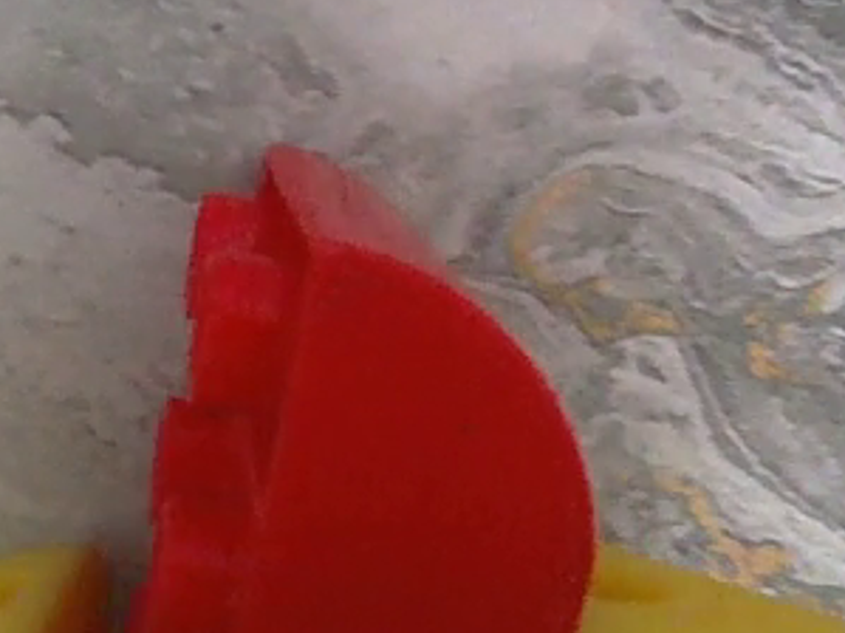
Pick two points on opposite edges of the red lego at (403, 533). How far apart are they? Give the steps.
Actual size ≈ 2.7 cm
Edge pixels: (155, 494), (593, 564)
Size in the image = √((593 - 155)² + (564 - 494)²) = 444 px
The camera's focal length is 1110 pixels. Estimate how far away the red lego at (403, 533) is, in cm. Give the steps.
Distance from the camera = focal length · actual size / size in the image = 1110 · 2.7 / 444 = 6.8 cm
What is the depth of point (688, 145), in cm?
9.0
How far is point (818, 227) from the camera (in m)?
0.09
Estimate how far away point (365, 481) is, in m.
0.06
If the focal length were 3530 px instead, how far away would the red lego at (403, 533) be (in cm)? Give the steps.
Distance from the camera = focal length · actual size / size in the image = 3530 · 2.7 / 444 = 21.5 cm
